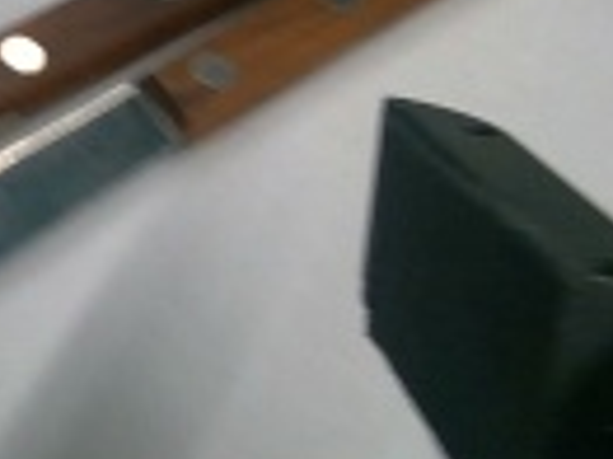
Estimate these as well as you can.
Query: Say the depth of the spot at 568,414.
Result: approx. 78 millimeters
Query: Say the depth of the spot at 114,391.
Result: approx. 140 millimeters
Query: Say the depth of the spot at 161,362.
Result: approx. 144 millimeters
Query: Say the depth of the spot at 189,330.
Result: approx. 147 millimeters
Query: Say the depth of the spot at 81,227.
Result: approx. 149 millimeters
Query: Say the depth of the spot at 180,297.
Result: approx. 149 millimeters
